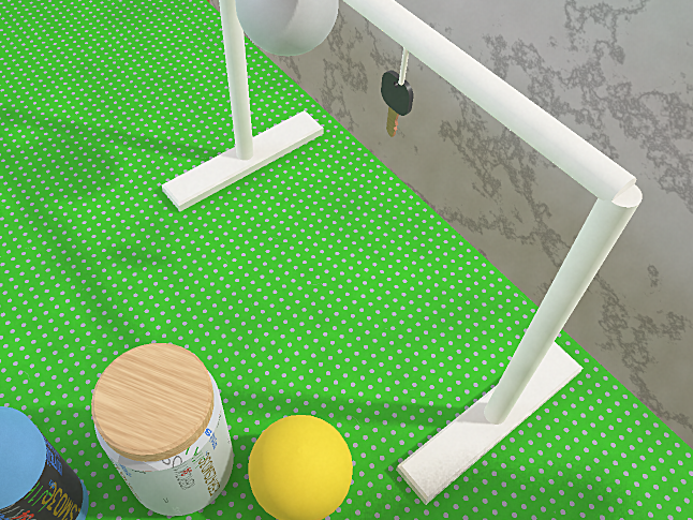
the point at (551,234) depth (from camera): 94 centimeters
distance from the key at (396,99) to the ball at (300,470): 23 centimeters
closest between the point at (230,487) and the key at (396,99): the key at (396,99)
farther-by the point at (232,67) vs the point at (563,144): 23 centimeters
